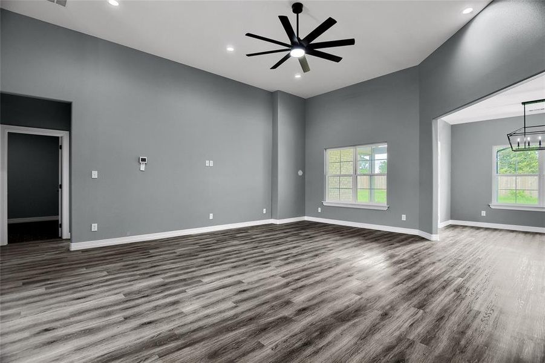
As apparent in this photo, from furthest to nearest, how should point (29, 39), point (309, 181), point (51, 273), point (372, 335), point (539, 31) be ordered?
point (309, 181) > point (29, 39) > point (51, 273) > point (539, 31) > point (372, 335)

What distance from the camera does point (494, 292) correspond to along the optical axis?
2641 millimetres

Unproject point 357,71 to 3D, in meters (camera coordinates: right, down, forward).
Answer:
(1.91, -2.47, 5.66)

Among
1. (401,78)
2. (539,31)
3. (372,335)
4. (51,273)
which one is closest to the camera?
(372,335)

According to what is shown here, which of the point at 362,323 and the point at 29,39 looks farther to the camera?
the point at 29,39

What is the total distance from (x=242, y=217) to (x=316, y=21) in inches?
172

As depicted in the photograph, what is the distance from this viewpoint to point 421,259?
12.3 ft

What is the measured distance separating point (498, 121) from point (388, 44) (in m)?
4.36

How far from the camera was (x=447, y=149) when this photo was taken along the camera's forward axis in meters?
7.13

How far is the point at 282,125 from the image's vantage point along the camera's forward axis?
7016 millimetres

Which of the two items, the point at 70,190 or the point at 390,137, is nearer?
the point at 70,190

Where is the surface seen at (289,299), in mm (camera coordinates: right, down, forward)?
(162, 1132, 2424)

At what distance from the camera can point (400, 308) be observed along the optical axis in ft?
7.45

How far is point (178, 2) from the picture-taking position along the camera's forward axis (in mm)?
3447

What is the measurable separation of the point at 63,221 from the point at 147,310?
419 cm

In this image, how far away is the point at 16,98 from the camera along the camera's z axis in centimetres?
460

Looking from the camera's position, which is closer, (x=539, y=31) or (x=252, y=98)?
(x=539, y=31)

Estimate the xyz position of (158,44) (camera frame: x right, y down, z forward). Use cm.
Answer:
(-204, -246, 454)

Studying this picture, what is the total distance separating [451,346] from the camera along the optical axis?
1.75 m

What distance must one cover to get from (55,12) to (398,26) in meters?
5.15

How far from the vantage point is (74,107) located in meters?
4.14

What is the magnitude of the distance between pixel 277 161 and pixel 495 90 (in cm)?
458

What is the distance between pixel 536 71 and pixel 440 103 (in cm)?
211
